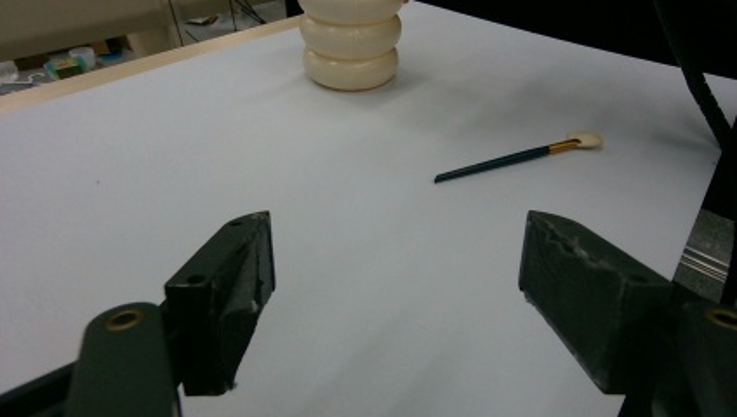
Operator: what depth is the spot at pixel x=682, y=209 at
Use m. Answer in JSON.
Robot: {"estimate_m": 0.278}
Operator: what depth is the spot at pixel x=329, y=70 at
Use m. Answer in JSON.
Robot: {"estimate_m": 0.375}
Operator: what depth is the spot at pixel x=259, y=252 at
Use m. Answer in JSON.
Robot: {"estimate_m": 0.088}
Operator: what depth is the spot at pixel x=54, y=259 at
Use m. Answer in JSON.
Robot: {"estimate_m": 0.224}
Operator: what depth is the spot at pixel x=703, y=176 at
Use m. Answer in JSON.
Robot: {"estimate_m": 0.307}
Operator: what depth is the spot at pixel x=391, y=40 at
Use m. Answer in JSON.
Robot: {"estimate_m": 0.371}
